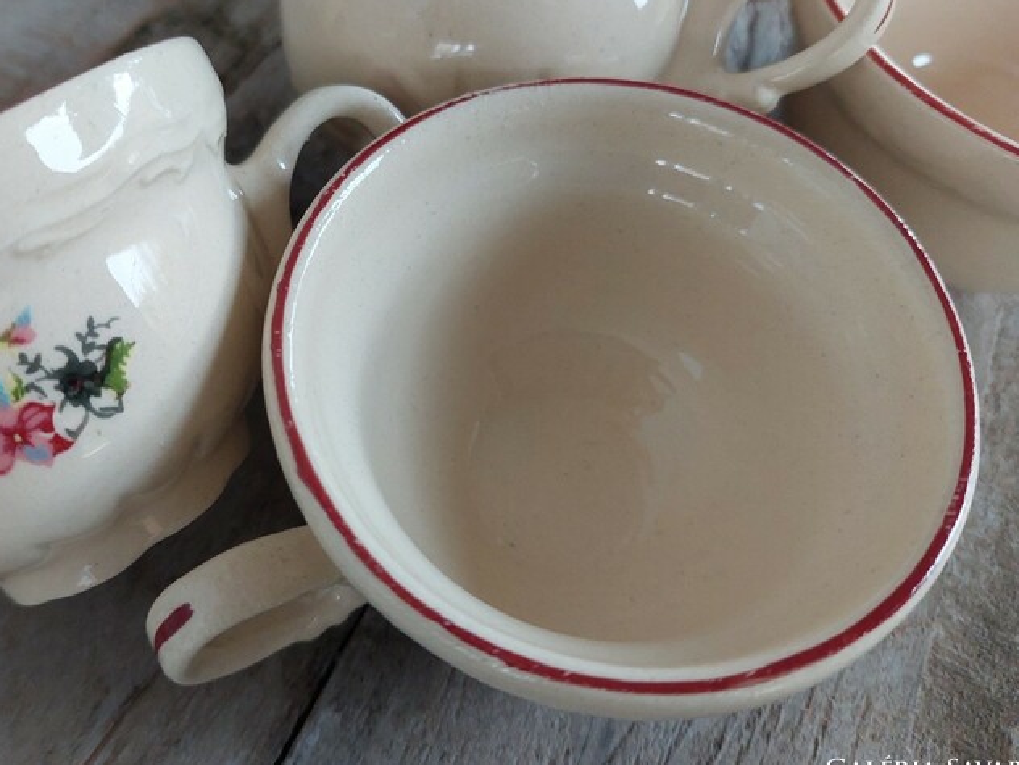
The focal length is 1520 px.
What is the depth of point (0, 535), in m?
0.205
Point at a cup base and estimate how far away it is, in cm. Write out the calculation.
Pixel: (133, 530)
Opposite edges: (20, 604), (249, 446)
Size in the image = √((249 - 20)² + (604 - 446)²) = 278 px
Actual size ≈ 4.1 cm
Distance = focal length × actual size / size in the image = 1520 × 4.1 / 278 = 22.4 cm
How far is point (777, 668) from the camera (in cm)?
18.3
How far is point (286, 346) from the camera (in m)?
0.208
